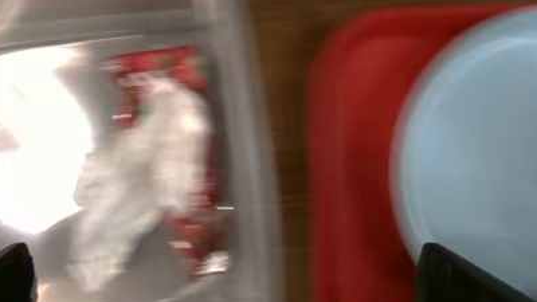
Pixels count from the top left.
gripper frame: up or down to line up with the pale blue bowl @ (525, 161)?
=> down
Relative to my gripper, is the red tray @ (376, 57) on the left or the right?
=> right
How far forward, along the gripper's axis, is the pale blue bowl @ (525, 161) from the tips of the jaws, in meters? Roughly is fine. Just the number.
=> 0.14
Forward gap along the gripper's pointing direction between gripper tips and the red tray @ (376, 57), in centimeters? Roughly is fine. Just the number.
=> 17
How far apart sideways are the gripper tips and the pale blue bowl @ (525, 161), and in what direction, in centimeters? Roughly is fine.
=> right 17
